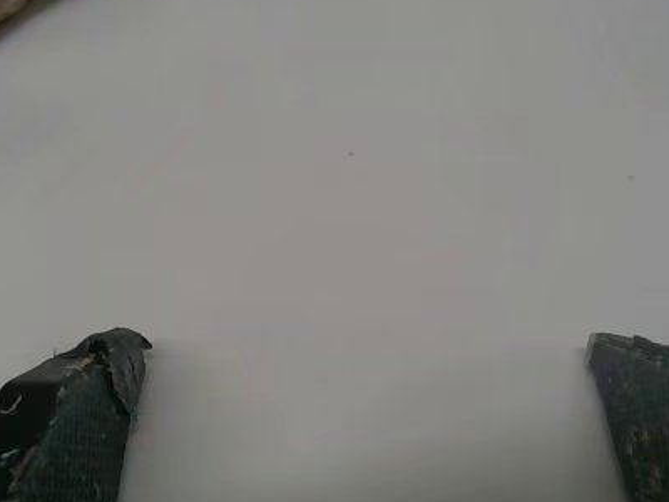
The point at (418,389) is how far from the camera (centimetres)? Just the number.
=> 10.2
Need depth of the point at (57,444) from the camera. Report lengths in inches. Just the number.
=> 2.8
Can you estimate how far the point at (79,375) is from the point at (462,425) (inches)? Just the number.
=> 2.1
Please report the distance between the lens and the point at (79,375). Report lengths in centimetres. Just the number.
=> 7.8
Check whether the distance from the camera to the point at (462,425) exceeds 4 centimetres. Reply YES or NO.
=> YES
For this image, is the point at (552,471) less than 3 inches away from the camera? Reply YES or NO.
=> NO
